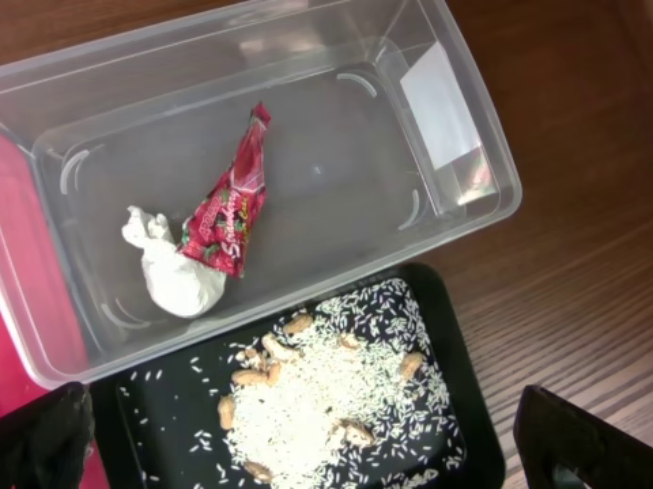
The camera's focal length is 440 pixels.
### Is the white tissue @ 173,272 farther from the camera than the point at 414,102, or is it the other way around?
Comparing how far the white tissue @ 173,272 and the point at 414,102 are from the camera, the farther is the point at 414,102.

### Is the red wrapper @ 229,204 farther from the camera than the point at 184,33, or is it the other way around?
Comparing how far the red wrapper @ 229,204 and the point at 184,33 are from the camera, the farther is the red wrapper @ 229,204.

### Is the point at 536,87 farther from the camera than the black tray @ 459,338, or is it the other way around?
Comparing how far the point at 536,87 and the black tray @ 459,338 are from the camera, the farther is the point at 536,87.

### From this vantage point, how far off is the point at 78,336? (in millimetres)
The point at 78,336 has a depth from the camera of 307 mm.

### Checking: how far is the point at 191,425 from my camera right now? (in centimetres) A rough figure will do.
The point at 191,425 is at a depth of 32 cm.

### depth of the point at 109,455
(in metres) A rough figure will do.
From the viewpoint of this photo, the point at 109,455 is 0.30 m away.

